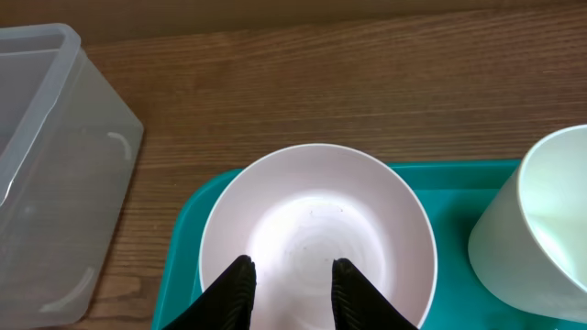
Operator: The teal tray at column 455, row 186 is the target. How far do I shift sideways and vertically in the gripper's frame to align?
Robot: 10.9 cm to the right and 2.8 cm down
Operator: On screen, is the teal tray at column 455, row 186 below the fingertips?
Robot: no
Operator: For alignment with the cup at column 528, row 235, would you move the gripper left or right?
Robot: right
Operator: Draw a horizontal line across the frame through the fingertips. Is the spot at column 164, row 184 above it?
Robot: yes
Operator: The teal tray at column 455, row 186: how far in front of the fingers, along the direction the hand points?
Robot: approx. 10.2 cm
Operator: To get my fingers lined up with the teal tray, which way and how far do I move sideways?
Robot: 10.9 cm to the right
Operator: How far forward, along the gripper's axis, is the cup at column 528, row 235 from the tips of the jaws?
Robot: approx. 1.3 cm
